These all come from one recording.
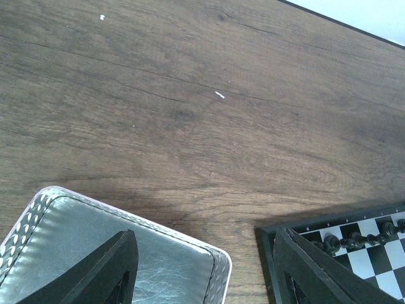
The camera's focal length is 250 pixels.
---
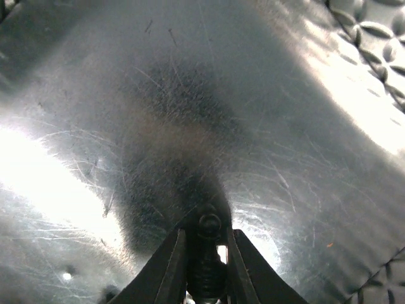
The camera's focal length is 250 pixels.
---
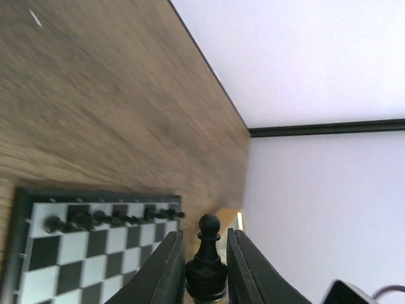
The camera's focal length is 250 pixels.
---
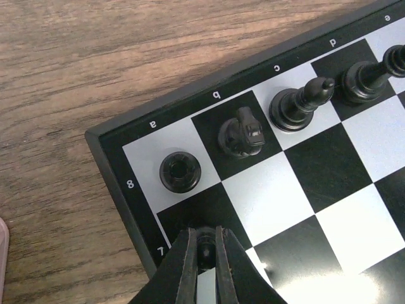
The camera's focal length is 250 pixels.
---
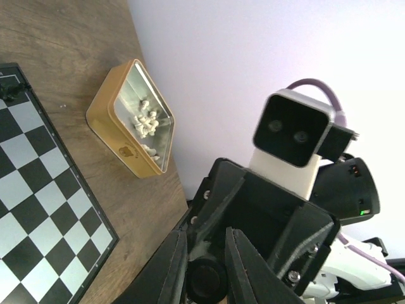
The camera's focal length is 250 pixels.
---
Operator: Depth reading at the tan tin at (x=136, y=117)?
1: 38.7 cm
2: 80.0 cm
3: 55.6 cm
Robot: 3
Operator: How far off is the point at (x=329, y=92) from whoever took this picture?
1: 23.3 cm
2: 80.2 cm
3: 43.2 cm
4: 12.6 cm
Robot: 1
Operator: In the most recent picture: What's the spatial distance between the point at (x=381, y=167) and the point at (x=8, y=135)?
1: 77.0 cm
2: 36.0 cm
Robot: 1
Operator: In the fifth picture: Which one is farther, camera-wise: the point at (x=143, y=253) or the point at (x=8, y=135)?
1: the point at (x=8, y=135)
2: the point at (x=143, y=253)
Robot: 2
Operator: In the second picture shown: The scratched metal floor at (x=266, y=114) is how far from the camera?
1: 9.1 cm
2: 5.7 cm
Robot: 1
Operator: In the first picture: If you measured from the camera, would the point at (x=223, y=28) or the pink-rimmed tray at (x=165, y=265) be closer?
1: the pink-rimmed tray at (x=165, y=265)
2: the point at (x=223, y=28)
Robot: 1
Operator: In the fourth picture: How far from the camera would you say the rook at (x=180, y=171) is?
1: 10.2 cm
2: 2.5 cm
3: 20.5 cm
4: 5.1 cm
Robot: 1
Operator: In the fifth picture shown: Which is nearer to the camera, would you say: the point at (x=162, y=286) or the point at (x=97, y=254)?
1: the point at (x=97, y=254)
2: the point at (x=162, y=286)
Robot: 2
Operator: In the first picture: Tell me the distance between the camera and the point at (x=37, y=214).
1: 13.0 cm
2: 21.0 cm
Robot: 2
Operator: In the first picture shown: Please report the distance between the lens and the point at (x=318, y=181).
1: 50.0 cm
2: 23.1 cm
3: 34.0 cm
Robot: 3
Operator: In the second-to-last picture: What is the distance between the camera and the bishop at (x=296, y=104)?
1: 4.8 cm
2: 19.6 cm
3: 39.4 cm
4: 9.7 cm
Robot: 4
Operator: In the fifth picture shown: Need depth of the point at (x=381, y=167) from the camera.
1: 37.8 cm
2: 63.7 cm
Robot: 2
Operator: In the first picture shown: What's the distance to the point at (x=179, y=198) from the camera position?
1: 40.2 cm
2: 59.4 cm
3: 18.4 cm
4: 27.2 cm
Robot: 4
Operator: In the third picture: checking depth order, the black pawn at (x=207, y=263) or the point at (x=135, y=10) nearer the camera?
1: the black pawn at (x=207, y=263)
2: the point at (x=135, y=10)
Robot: 1
